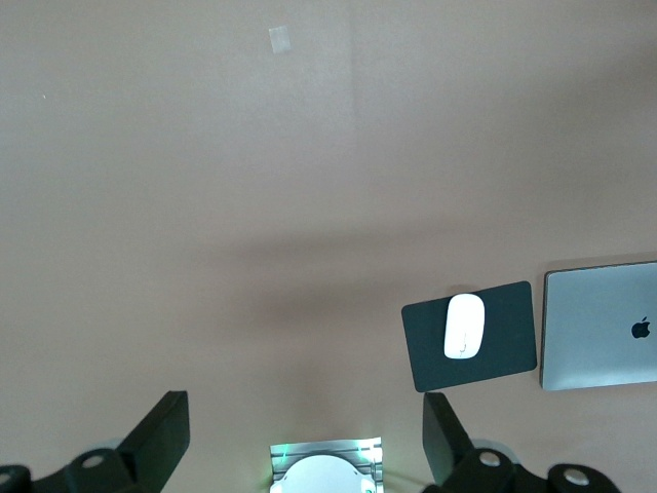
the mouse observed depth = 24 in
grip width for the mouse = 2 in
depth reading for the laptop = 25 in
